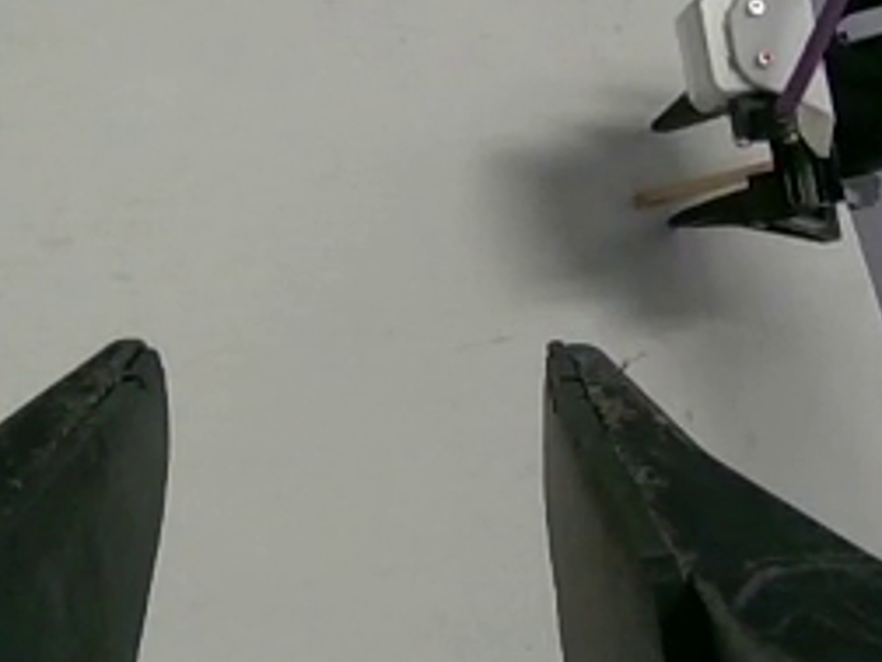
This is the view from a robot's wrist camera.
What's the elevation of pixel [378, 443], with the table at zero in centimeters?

Its height is 0.0 centimeters.

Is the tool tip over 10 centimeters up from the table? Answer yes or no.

yes

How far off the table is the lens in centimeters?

It's 35.3 centimeters up.

